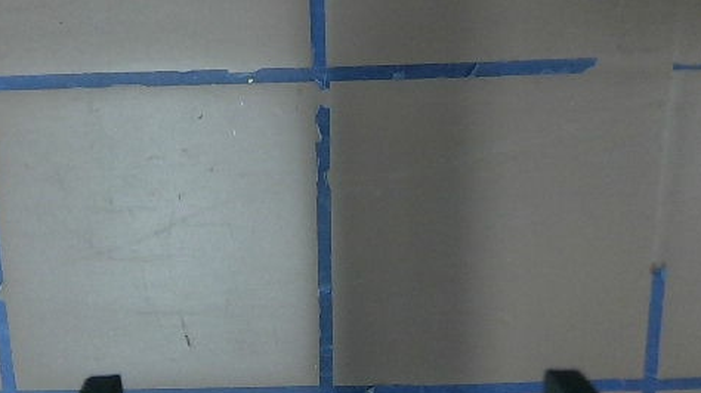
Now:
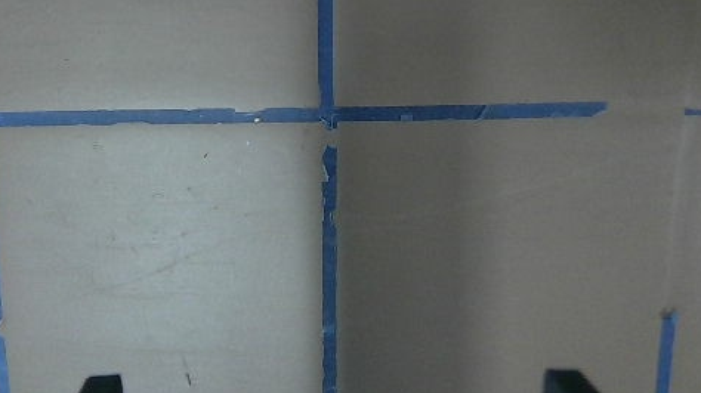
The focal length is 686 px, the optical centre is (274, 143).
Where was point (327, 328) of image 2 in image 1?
[323, 288]
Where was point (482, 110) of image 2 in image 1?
[473, 67]
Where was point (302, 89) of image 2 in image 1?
[295, 48]
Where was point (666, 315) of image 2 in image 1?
[656, 270]
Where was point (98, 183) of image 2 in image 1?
[94, 147]
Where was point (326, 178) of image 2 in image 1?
[319, 137]
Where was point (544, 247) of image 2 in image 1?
[536, 204]
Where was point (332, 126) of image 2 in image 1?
[325, 85]
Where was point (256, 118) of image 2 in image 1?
[250, 79]
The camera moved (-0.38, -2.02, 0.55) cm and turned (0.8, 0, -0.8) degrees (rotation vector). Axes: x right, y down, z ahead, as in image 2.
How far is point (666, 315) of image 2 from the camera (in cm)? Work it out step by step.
In image 1: (656, 270)
Lens distortion: small
With the camera's turn undone = (656, 270) rotated by (-0.8, 0, 0.8) degrees = (655, 285)
Parallax in y = 285 - 315 = -30 px
Pixels from centre = 285 - 143 = 142 px
Depth = (focal length * move down - pixels from centre * move ahead) / parallax = (686 * (-2.02) - 142 * 0.55) / (-30) = (-1385.72 - 78.1) / (-30) = -1463.82 / (-30) = 48.8 cm
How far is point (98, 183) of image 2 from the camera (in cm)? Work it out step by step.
In image 1: (94, 147)
Lens distortion: small
With the camera's turn undone = (94, 147) rotated by (-0.8, 0, 0.8) degrees = (94, 154)
Parallax in y = 154 - 183 = -29 px
Pixels from centre = 154 - 143 = 11 px
Depth = (focal length * move down - pixels from centre * move ahead) / parallax = (686 * (-2.02) - 11 * 0.55) / (-29) = (-1385.72 - 6.05) / (-29) = -1391.77 / (-29) = 48.0 cm
